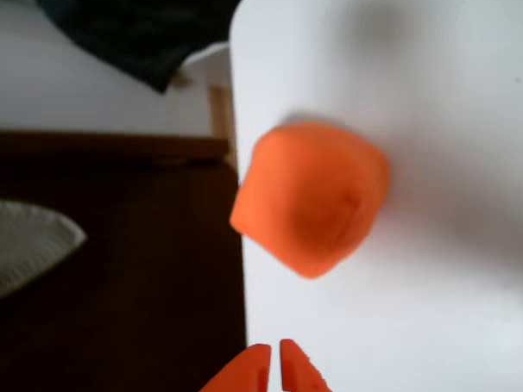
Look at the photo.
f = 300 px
Compute the depth of the bag located at (314, 196) in camera coordinates.

0.158m

What's the range from the camera to the white table located at (452, 314)?

0.173m

Of the spot at pixel (15, 319) and the spot at pixel (318, 70), which is a longer way from the camera?

The spot at pixel (15, 319)

Please report the distance between the lens and the spot at pixel (252, 30).

0.210m

closer to camera: the spot at pixel (23, 321) or the spot at pixel (335, 193)?

The spot at pixel (335, 193)

How far from the bag located at (314, 196) is the white table located at (452, 314)?

0.108m

How much distance separates the camera from the spot at pixel (461, 386)?

0.176m

Tell me how far it is between the spot at pixel (252, 30) and the spot at pixel (23, 321).

0.494m

